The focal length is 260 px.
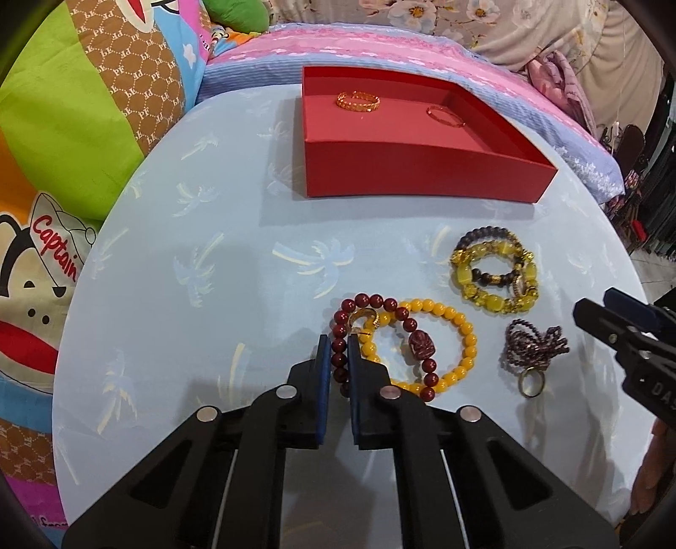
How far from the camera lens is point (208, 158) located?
0.720 ft

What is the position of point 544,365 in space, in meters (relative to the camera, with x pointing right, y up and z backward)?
(0.137, -0.060, -0.124)

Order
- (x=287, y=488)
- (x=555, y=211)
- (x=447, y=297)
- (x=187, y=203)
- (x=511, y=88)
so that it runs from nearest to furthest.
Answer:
(x=287, y=488), (x=447, y=297), (x=187, y=203), (x=555, y=211), (x=511, y=88)

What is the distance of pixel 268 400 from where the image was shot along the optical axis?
7.3cm

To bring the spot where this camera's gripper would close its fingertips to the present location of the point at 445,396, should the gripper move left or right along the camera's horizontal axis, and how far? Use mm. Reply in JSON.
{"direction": "right", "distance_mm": 59}

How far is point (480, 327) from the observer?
0.14 metres

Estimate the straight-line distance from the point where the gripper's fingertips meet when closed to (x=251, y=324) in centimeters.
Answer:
4.9

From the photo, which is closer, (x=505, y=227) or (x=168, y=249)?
(x=168, y=249)

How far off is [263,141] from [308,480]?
0.28 meters

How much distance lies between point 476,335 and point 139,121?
40.9cm

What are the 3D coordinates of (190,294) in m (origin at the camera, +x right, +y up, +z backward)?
(-0.092, -0.012, -0.144)

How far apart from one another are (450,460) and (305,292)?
0.379ft

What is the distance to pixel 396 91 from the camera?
12.33 inches

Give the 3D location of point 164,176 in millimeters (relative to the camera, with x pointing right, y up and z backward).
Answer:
(-174, 98, -205)

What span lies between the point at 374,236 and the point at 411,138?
0.16m

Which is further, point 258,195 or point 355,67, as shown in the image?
point 355,67

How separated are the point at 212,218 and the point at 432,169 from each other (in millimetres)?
169

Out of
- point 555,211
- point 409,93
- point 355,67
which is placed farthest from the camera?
point 409,93

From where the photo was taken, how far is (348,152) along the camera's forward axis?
158mm

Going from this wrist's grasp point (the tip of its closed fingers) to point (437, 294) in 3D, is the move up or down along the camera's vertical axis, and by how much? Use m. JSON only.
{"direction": "up", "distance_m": 0.022}

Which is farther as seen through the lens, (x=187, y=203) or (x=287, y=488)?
(x=187, y=203)

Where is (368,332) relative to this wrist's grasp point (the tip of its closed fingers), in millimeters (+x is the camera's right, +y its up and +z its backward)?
(16, 4, -5)

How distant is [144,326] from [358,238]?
0.15 meters

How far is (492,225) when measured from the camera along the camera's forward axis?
191 mm

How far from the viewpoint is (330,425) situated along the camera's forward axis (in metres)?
0.11

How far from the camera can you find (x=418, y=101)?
1.075 ft

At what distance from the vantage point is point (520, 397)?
11.9 centimetres
